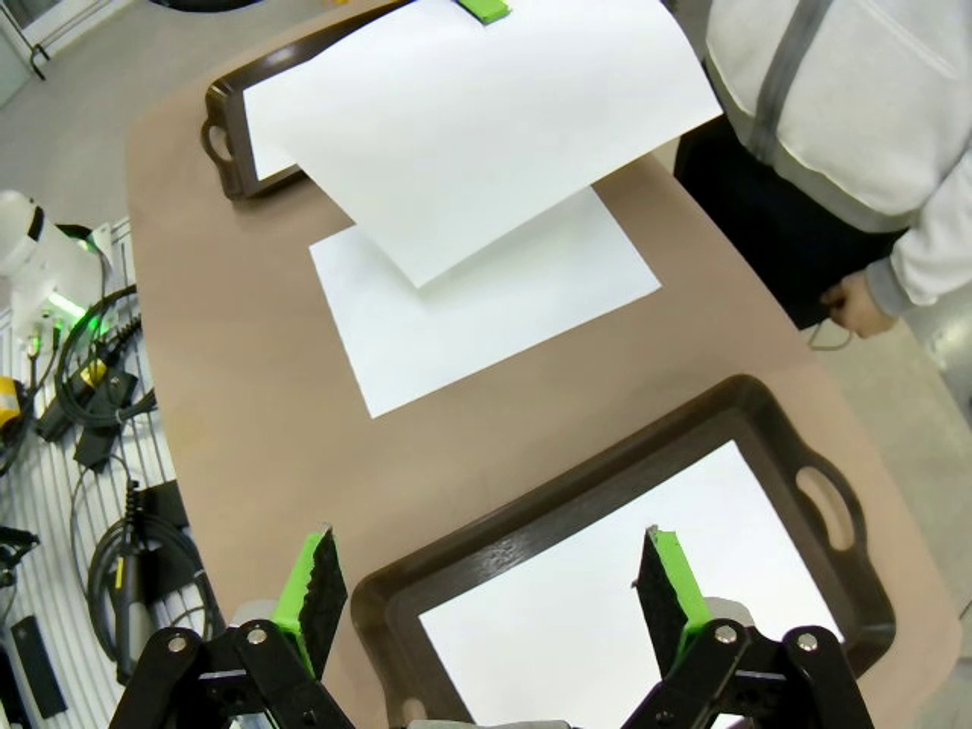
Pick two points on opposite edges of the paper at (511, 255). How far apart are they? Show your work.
True size ≈ 29.3 cm
Endpoints: (340, 332), (607, 212)
Size in pixels = √((607 - 340)² + (332 - 212)²) = 293 px
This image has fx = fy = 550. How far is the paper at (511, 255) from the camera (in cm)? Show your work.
Distance from the camera = focal length · true size / size in pixels = 550 · 29.3 / 293 = 55.0 cm
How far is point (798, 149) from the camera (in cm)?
48.5
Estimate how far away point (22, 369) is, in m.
0.697
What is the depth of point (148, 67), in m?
2.158
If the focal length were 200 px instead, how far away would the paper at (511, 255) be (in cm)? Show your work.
Distance from the camera = focal length · true size / size in pixels = 200 · 29.3 / 293 = 20.0 cm
